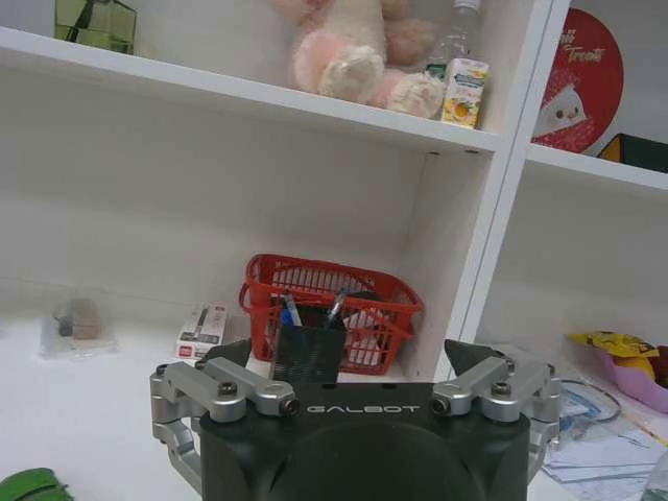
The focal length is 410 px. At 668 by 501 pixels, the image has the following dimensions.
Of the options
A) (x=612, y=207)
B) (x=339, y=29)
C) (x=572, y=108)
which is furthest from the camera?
(x=612, y=207)

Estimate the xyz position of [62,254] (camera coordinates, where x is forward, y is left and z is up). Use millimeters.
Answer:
(620, 404, 1)

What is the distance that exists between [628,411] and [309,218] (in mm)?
541

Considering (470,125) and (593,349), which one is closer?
(470,125)

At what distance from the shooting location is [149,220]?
0.618 m

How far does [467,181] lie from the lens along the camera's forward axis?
470mm

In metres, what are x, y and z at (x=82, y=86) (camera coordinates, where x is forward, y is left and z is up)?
(0.566, 0.341, 0.236)

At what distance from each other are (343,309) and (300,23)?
13.54 inches

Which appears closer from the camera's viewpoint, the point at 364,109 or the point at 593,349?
the point at 364,109

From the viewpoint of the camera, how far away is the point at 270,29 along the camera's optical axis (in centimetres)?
56.8

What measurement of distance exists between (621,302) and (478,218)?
0.484 m

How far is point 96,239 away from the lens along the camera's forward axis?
0.619 meters

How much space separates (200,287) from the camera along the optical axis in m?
0.648

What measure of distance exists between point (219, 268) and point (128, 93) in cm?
28.2

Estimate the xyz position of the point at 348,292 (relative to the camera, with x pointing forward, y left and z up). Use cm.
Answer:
(66.0, -3.4, -6.2)

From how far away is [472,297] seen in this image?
454 millimetres

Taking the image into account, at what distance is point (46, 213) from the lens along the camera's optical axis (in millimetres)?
604

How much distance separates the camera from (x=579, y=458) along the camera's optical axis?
0.433 m

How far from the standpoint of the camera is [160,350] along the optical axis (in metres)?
0.507

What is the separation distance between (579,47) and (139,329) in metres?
0.710

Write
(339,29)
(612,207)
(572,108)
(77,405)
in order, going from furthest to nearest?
(612,207)
(572,108)
(339,29)
(77,405)

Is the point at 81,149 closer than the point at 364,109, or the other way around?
the point at 364,109

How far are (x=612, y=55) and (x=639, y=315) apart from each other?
18.02 inches
